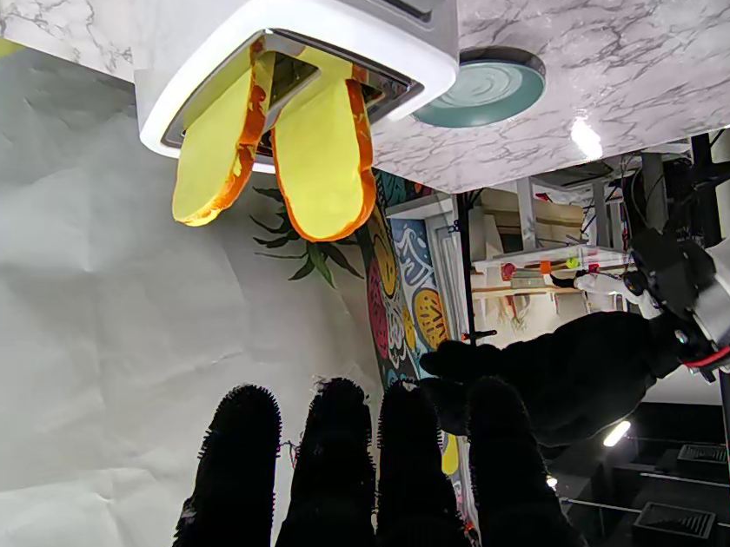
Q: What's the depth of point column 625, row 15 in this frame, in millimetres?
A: 479 millimetres or so.
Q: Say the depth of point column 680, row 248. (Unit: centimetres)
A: About 26.6 centimetres.
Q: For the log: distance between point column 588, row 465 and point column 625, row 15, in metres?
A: About 5.170 metres apart.
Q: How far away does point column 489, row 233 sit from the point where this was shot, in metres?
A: Somewhere near 3.274 metres.
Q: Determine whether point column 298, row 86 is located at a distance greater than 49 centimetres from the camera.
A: no
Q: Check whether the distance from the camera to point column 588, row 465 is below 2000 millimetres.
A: no
